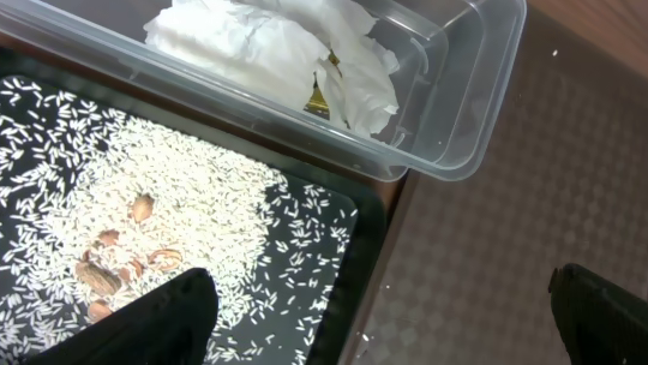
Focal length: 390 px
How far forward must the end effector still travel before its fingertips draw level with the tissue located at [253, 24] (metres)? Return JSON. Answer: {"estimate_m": 0.158}
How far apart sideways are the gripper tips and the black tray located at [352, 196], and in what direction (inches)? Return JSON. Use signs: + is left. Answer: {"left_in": 0.9}
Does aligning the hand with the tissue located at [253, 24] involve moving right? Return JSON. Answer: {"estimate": false}
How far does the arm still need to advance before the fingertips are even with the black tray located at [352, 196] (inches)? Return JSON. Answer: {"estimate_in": 7.2}
